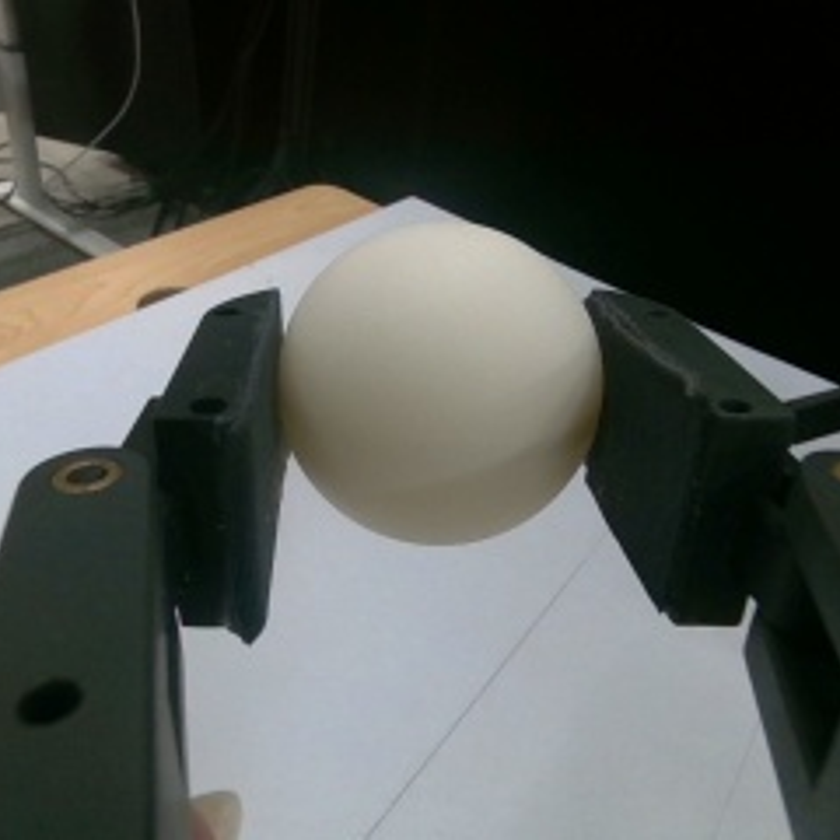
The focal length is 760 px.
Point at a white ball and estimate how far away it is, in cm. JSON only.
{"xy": [439, 344], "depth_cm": 10.0}
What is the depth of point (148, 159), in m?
1.997
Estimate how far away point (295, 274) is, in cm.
53.5
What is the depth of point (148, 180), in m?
2.265
